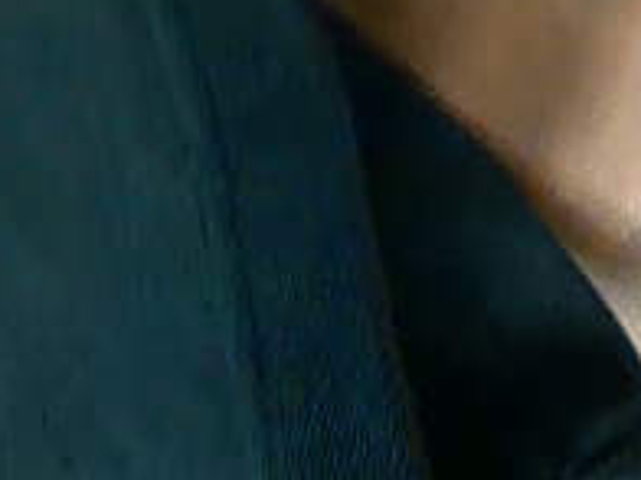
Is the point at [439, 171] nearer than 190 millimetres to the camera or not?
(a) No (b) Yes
b

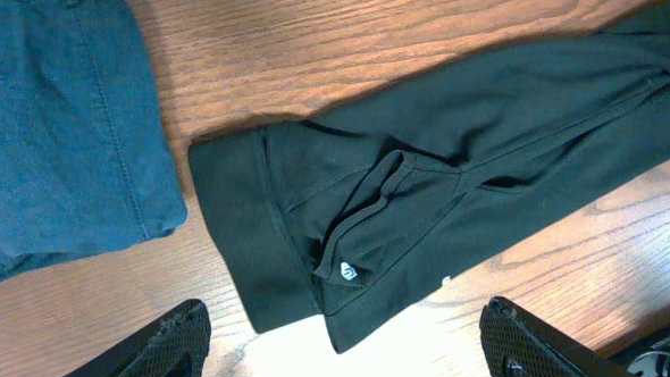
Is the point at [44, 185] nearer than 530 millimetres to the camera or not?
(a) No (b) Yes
b

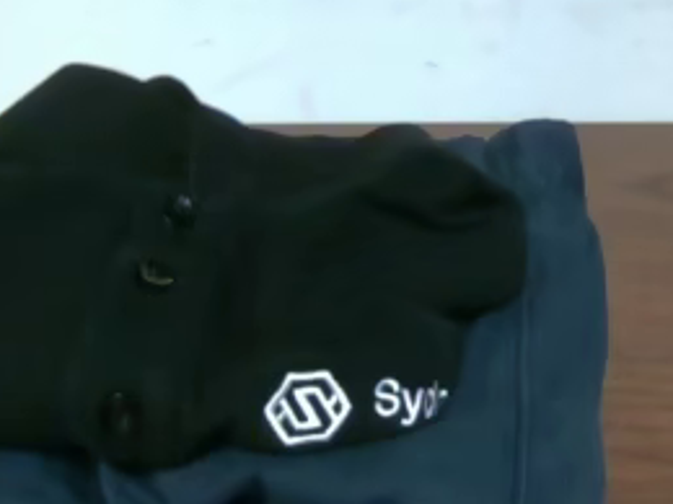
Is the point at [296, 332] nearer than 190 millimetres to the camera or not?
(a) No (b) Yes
a

